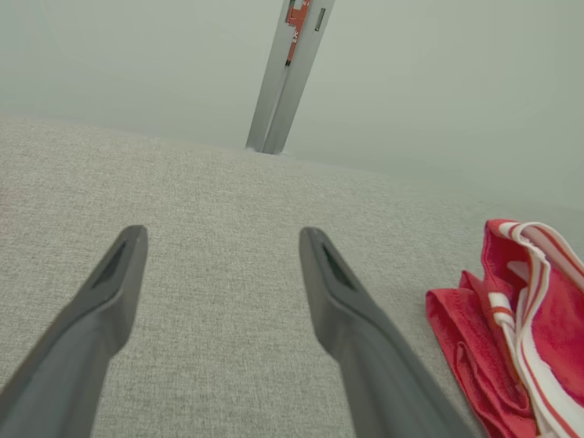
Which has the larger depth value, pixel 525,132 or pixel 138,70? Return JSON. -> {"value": "pixel 525,132"}
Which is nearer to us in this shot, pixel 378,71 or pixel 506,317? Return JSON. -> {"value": "pixel 506,317"}
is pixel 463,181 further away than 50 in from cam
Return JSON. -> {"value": false}
